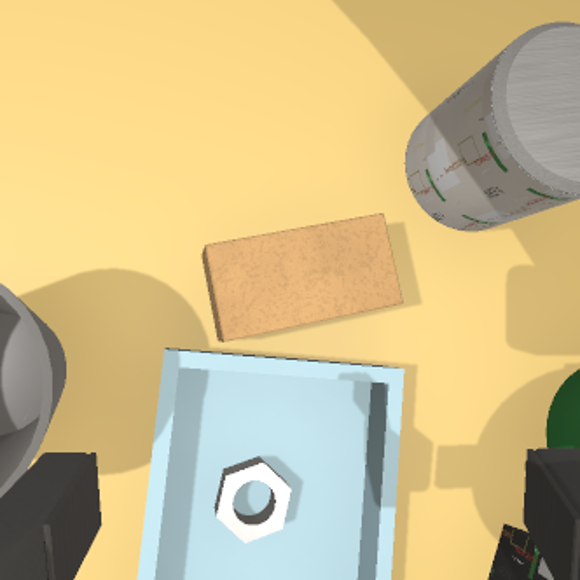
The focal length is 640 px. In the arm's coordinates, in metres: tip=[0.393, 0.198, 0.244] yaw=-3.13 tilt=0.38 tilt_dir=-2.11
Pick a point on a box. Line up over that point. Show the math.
Box: at (299, 276)
Spot straight below the gripper: (226, 387)
Offset right in the image ≈ 0.031 m
Offset up in the image ≈ 0.054 m
Image right, in the arm's axes = (cos(yaw), sin(yaw)) = (cos(-3.13), sin(-3.13)) = (-1.000, -0.012)
Image up, in the arm's axes = (-sin(yaw), cos(yaw)) = (0.012, -1.000)
Move = offset right × image right + offset up × image up = 0.031 × (-1.000, -0.012) + 0.054 × (0.012, -1.000) = (-0.030, -0.054) m
Goal = tip + move = (0.393, 0.198) + (-0.030, -0.054) = (0.363, 0.144) m
Length of the move = √((-0.030)² + (-0.054)²) = 0.062 m
Lined up before the move (within 0.02 m)? 0.062 ≥ 0.02, so no
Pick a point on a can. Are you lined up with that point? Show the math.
Can: at (531, 130)
Spot straight below the gripper: (226, 387)
Offset right in the image ≈ 0.113 m
Offset up in the image ≈ 0.108 m
Image right, in the arm's axes = (cos(yaw), sin(yaw)) = (cos(-3.13), sin(-3.13)) = (-1.000, -0.012)
Image up, in the arm's axes = (-sin(yaw), cos(yaw)) = (0.012, -1.000)
Move = offset right × image right + offset up × image up = 0.113 × (-1.000, -0.012) + 0.108 × (0.012, -1.000) = (-0.112, -0.109) m
Goal = tip + move = (0.393, 0.198) + (-0.112, -0.109) = (0.281, 0.089) m
Length of the move = √((-0.112)² + (-0.109)²) = 0.156 m
Lined up (within 0.02 m)? 0.156 ≥ 0.02, so no
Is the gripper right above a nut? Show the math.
Nut: at (262, 517)
Spot straight below the gripper: (226, 387)
Offset right in the image ≈ 0.017 m
Offset up in the image ≈ -0.060 m
Image right, in the arm's axes = (cos(yaw), sin(yaw)) = (cos(-3.13), sin(-3.13)) = (-1.000, -0.012)
Image up, in the arm's axes = (-sin(yaw), cos(yaw)) = (0.012, -1.000)
Move = offset right × image right + offset up × image up = 0.017 × (-1.000, -0.012) + (-0.060) × (0.012, -1.000) = (-0.018, 0.060) m
Goal = tip + move = (0.393, 0.198) + (-0.018, 0.060) = (0.375, 0.258) m
Length of the move = √((-0.018)² + 0.060²) = 0.063 m
Lined up (within 0.02 m)? 0.063 ≥ 0.02, so no
